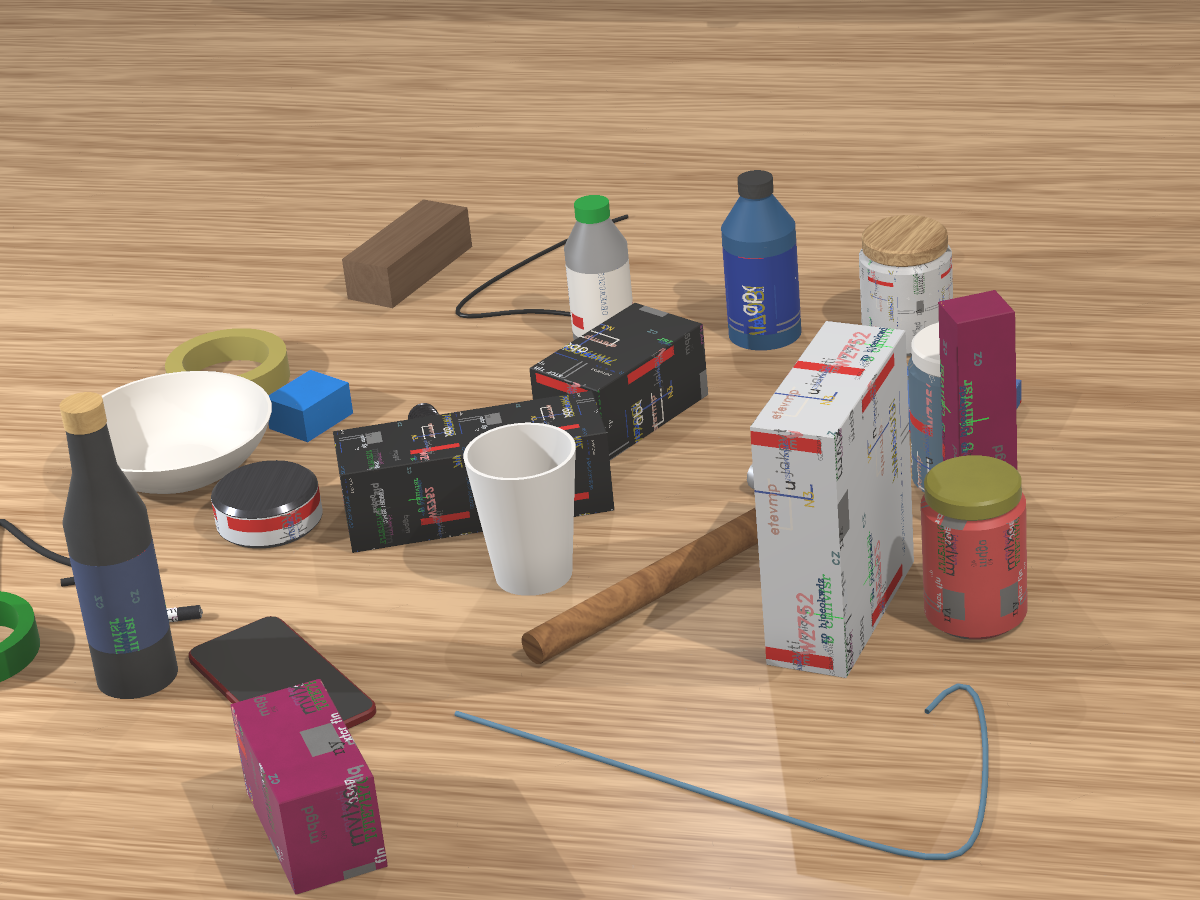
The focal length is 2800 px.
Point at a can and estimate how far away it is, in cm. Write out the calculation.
Position in the image: (266, 504)
Edge pixels: (214, 513), (319, 494)
Apparent span = √((319 − 214)² + (513 − 494)²) = 107 px
Physical span ≈ 8.3 cm
Distance from the camera = focal length × physical span / apparent span = 2800 × 8.3 / 107 = 217.2 cm
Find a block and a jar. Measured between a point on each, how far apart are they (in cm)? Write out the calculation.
Block: at (407, 253), depth ≈ 254.5 cm
Jar: at (974, 547), depth ≈ 196.3 cm
Difference across the image ≈ 50.2 cm
Depth difference = 254.5 − 196.3 = 58.2 cm
Straight-line distance = √(difference across the image² + depth difference²) = √(50.2² + 58.2²) = 76.9 cm
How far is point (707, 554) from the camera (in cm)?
210.1
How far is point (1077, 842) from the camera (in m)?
1.803
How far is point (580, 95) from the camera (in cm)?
292.7
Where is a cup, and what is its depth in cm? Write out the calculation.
Position in the image: (525, 503)
Edge pixels: (519, 423), (519, 594)
Apparent span = 594 − 423 = 171 px
Physical span ≈ 12.9 cm
Distance from the camera = focal length × physical span / apparent span = 2800 × 12.9 / 171 = 211.2 cm
